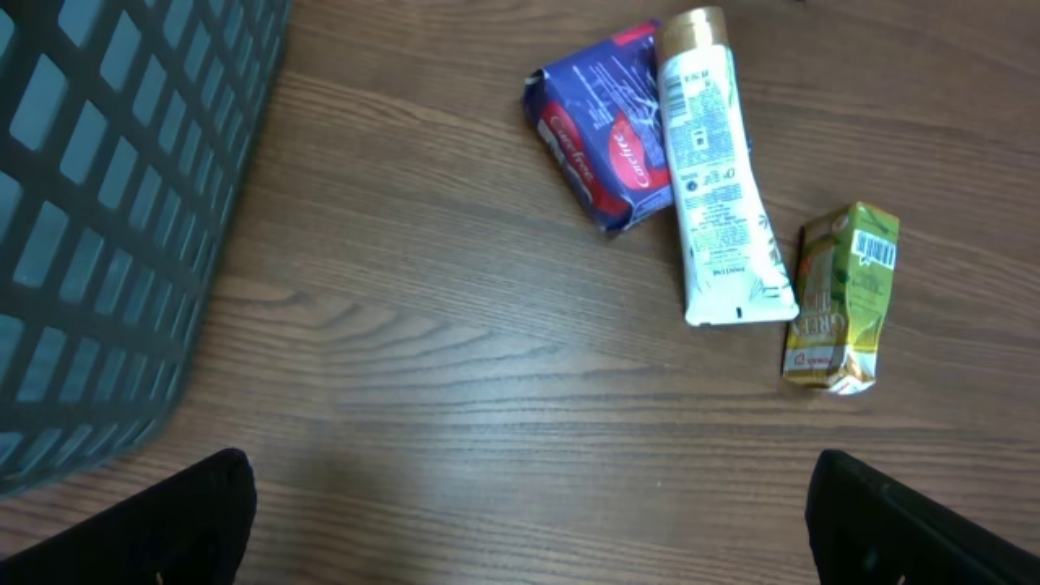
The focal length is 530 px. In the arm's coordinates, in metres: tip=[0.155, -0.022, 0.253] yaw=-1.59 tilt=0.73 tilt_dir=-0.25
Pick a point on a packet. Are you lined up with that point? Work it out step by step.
Packet: pixel (847, 267)
Going straight down, the gripper lands at: (439, 442)
Offset right in the image ≈ 0.278 m
Offset up in the image ≈ 0.121 m
Image right, in the arm's axes = (cos(yaw), sin(yaw)) = (cos(-1.59), sin(-1.59)) = (-0.019, -1.000)
Image up, in the arm's axes = (-sin(yaw), cos(yaw)) = (1.000, -0.019)
Move = offset right × image right + offset up × image up = 0.278 × (-0.019, -1.000) + 0.121 × (1.000, -0.019) = (0.116, -0.280) m
Target = tip + move = (0.155, -0.022) + (0.116, -0.280) = (0.271, -0.302) m
Length of the move = √(0.116² + (-0.280)²) = 0.303 m
Lined up (within 0.02 m)? 0.303 ≥ 0.02, so no
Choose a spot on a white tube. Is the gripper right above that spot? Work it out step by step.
White tube: pixel (738, 283)
Going straight down, the gripper lands at: (439, 442)
Offset right in the image ≈ 0.195 m
Offset up in the image ≈ 0.107 m
Image right, in the arm's axes = (cos(yaw), sin(yaw)) = (cos(-1.59), sin(-1.59)) = (-0.019, -1.000)
Image up, in the arm's axes = (-sin(yaw), cos(yaw)) = (1.000, -0.019)
Move = offset right × image right + offset up × image up = 0.195 × (-0.019, -1.000) + 0.107 × (1.000, -0.019) = (0.103, -0.197) m
Target = tip + move = (0.155, -0.022) + (0.103, -0.197) = (0.258, -0.219) m
Length of the move = √(0.103² + (-0.197)²) = 0.222 m
Lined up (within 0.02 m)? 0.222 ≥ 0.02, so no
